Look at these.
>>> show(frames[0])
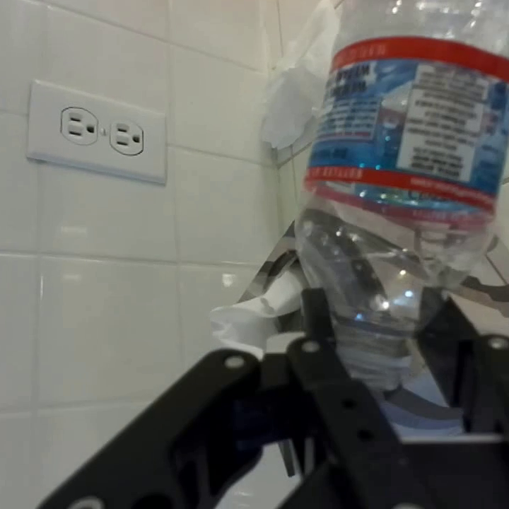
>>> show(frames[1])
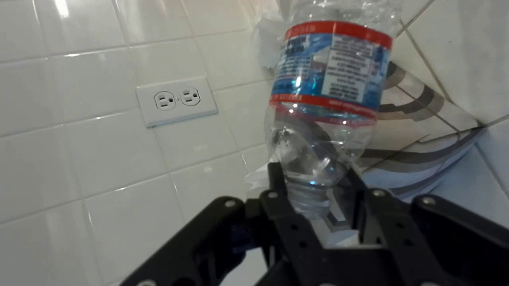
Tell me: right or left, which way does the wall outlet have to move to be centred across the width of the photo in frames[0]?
Right

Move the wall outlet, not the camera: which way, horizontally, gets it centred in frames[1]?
Right

